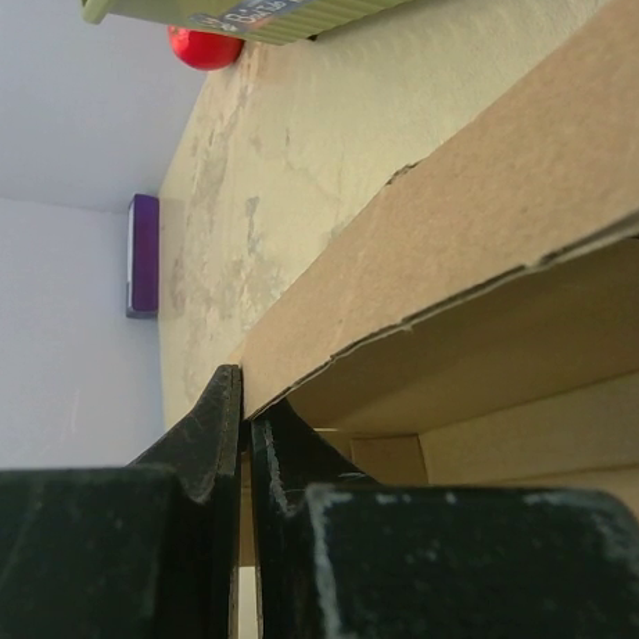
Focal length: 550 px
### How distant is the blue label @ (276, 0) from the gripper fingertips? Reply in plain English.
The blue label @ (276, 0) sits 0.236 m from the gripper's fingertips.

